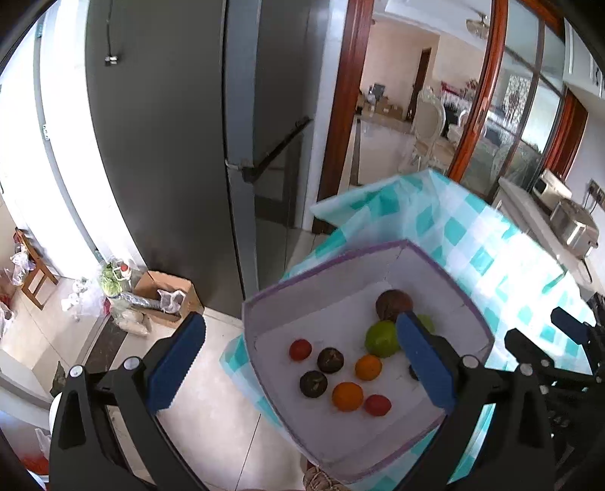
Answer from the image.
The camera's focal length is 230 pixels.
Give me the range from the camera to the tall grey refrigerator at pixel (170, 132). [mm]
427 mm

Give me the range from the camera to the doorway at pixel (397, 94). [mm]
3968 mm

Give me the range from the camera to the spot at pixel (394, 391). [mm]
293 mm

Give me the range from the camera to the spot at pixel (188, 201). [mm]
573 mm

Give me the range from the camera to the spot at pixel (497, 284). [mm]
435 mm

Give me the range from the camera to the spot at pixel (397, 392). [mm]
291 mm

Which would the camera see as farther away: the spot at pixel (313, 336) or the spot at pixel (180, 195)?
the spot at pixel (180, 195)

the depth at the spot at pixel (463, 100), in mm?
2880 mm

